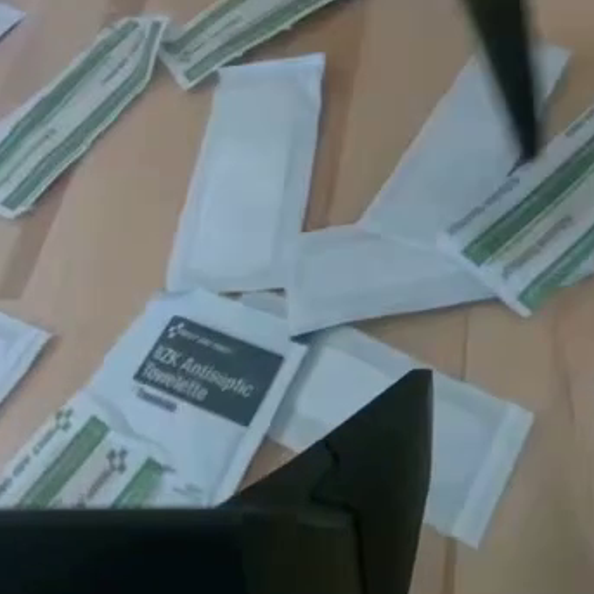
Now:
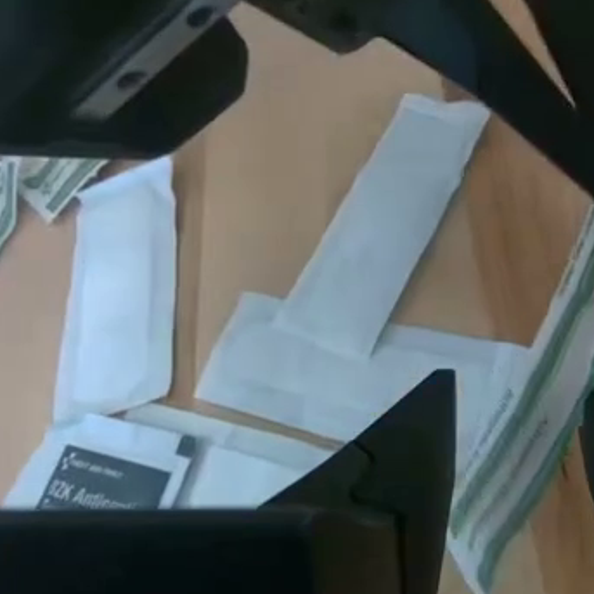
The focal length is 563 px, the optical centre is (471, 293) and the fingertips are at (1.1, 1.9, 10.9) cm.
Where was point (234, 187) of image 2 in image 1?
[385, 102]
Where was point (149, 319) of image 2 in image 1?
[279, 210]
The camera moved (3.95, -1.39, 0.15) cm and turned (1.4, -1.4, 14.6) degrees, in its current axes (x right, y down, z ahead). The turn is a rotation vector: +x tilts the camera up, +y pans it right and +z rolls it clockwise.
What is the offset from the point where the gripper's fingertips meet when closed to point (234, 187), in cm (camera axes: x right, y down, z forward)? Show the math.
Match in image 1: (385, 102)
Lens distortion: small
Corrected for the turn = (385, 102) rotated by (-1.4, 1.4, -14.6) degrees = (356, 144)
Parallax in x = 356 − 234 = 122 px
Pixels from centre = 356 − 471 = -115 px
Depth = (focal length × move right − pixels from centre × move ahead) / parallax = (563 × 3.95 − (-115) × 0.15) / 122 = (2223.85 − (-17.25)) / 122 = 2241.1 / 122 = 18.4 cm
Right of the camera = (x − centre x) × depth / focal length = (234 − 471) × 18.4 / 563 = -7.7 cm
Down from the camera = (y − centre y) × depth / focal length = (187 − 293) × 18.4 / 563 = -3.5 cm
From the fingertips = (right, down, depth) − fingertips = (-7.7, -3.5, 18.4) − (1.1, 1.9, 10.9) = (-8.8, -5.4, 7.5) cm
Between the fingers? no
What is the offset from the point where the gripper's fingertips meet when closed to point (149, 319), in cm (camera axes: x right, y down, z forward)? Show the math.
Match in image 1: (279, 210)
Lens distortion: small
Corrected for the turn = (279, 210) rotated by (-1.4, 1.4, -14.6) degrees = (282, 273)
Parallax in x = 282 − 149 = 133 px
Pixels from centre = 282 − 471 = -189 px
Depth = (focal length × move right − pixels from centre × move ahead) / parallax = (563 × 3.95 − (-189) × 0.15) / 133 = (2223.85 − (-28.35)) / 133 = 2252.2 / 133 = 16.9 cm
Right of the camera = (x − centre x) × depth / focal length = (149 − 471) × 16.9 / 563 = -9.7 cm
Down from the camera = (y − centre y) × depth / focal length = (319 − 293) × 16.9 / 563 = 0.8 cm
From the fingertips = (right, down, depth) − fingertips = (-9.7, 0.8, 16.9) − (1.1, 1.9, 10.9) = (-10.8, -1.1, 6.0) cm
Between the fingers? no
